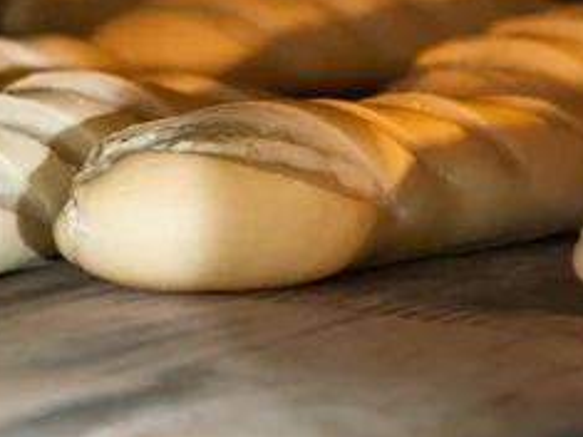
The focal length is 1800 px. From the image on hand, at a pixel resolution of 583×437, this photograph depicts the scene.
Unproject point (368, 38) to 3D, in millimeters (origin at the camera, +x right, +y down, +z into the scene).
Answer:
(126, -295, 2962)

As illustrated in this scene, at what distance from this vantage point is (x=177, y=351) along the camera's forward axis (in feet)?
5.20

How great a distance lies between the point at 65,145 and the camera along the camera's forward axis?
2.04m

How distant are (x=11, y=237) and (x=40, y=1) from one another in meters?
1.35

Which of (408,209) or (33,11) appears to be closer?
(408,209)

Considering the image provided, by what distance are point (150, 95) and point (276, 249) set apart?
53 cm

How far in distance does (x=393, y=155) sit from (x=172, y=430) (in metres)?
0.64

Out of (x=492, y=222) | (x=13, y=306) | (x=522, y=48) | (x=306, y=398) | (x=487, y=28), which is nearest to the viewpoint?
(x=306, y=398)

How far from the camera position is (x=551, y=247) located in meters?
2.10

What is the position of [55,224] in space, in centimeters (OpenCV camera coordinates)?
(-24, 1, 180)

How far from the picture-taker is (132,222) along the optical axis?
1.74 metres

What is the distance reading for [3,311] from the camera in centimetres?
169

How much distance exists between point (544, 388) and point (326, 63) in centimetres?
143

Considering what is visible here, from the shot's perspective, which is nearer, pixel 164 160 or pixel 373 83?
pixel 164 160

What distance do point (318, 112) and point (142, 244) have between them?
0.96 feet

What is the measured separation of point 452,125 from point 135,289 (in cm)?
49

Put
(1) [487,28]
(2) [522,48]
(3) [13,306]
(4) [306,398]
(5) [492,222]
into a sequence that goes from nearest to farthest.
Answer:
(4) [306,398]
(3) [13,306]
(5) [492,222]
(2) [522,48]
(1) [487,28]

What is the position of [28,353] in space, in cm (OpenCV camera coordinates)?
(-23, 12, 156)

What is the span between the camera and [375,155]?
1917 millimetres

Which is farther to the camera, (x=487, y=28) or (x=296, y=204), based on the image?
(x=487, y=28)

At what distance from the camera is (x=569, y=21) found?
9.06 ft

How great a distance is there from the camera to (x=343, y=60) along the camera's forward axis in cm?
289

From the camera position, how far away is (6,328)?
5.35ft
